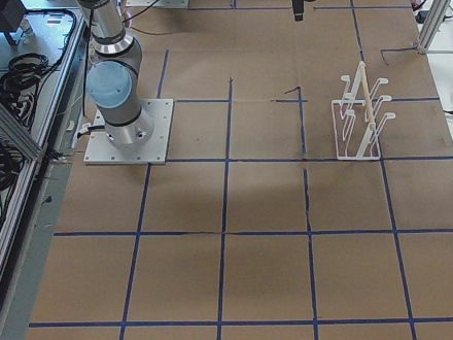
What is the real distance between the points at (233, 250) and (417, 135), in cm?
69.2
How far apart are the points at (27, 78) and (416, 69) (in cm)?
212.5
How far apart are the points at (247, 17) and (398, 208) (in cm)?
95.5
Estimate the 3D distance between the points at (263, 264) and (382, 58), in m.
0.885
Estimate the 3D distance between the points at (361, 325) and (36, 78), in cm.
224.2
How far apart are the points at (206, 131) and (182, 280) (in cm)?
48.5
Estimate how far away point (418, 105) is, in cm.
127.7
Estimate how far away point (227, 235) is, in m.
1.059
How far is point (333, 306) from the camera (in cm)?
96.1
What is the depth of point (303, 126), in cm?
124.5
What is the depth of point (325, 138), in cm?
122.1
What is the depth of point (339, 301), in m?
0.969
